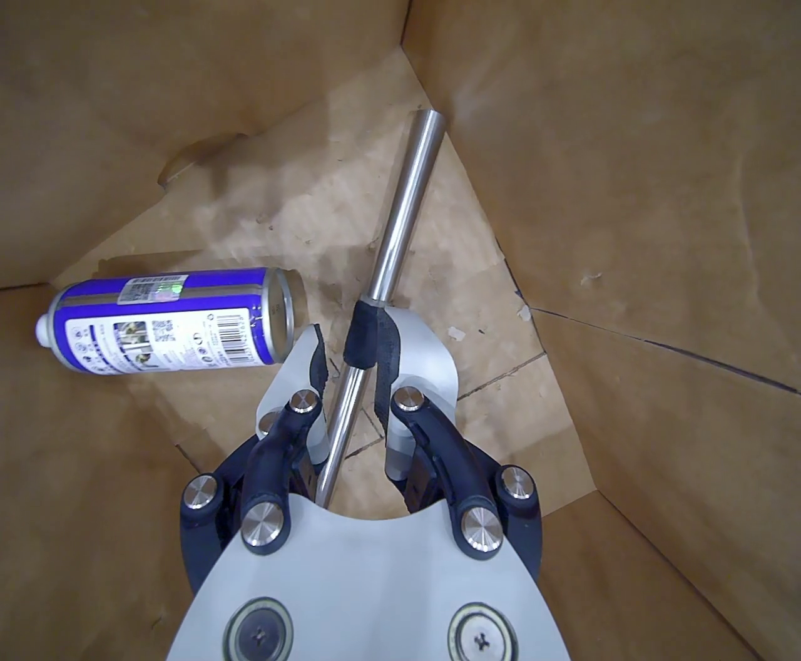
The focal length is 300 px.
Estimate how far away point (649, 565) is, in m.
0.148
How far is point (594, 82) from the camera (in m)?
0.064
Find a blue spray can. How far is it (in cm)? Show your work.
Pixel: (170, 322)
Edges: (162, 273), (167, 370)
Span in the image = sqrt((167 - 162)^2 + (370 - 273)^2) = 97 px
Actual span: about 4.1 cm
Depth = focal length * actual span / span in the image = 300 * 4.1 / 97 = 12.7 cm
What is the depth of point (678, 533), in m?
0.126
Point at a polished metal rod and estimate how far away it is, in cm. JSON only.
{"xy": [400, 213], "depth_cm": 14.4}
